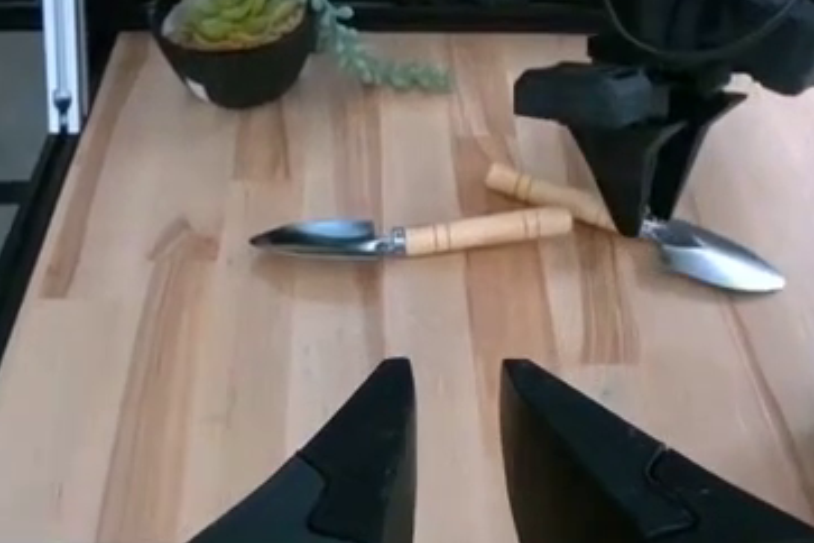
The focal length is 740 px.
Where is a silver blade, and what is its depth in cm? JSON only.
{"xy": [703, 254], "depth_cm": 40.0}
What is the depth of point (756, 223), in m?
0.426
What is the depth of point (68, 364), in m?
0.352
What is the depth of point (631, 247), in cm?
41.0
